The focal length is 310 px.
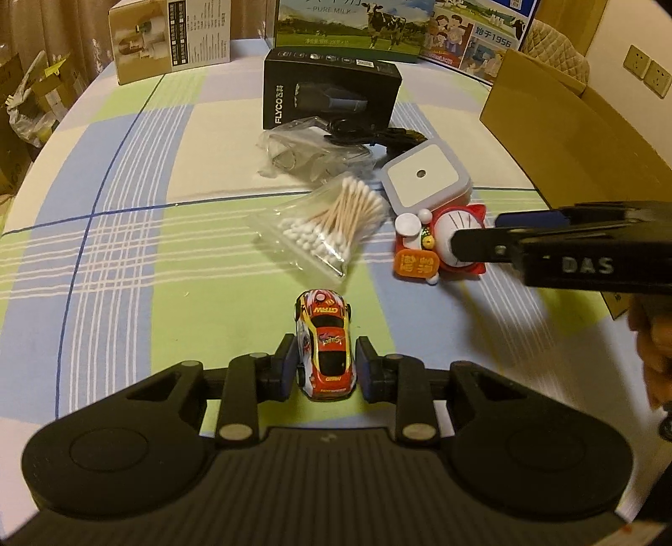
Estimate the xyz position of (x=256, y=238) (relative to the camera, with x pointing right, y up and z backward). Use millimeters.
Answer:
(-52, 20, -222)

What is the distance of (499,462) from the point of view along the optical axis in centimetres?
4.6

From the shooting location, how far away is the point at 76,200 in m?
0.219

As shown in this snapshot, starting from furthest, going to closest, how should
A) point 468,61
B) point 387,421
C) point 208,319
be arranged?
point 468,61, point 208,319, point 387,421

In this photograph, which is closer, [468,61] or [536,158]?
[536,158]

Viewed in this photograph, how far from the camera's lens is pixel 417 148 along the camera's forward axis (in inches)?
9.68

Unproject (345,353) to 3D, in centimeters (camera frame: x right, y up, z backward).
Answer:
(0.8, -4.3, -15.2)

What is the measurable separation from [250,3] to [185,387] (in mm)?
1490

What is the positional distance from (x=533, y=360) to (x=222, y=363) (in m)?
0.217

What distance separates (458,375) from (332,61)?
0.913 feet

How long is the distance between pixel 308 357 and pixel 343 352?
0.018m

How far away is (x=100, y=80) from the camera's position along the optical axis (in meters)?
0.357

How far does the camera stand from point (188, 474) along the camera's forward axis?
44 mm

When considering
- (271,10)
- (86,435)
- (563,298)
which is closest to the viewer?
(86,435)

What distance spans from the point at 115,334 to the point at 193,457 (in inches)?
6.25

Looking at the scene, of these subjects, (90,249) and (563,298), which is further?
(563,298)

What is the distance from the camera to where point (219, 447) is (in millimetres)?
56

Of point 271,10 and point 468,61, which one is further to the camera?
point 468,61

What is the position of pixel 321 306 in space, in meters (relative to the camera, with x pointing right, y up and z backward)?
(-0.004, -0.021, -0.164)

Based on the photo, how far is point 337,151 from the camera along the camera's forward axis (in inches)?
9.12

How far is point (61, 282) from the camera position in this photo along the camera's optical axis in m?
0.175

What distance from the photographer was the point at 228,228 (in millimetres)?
223

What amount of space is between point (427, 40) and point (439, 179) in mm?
493
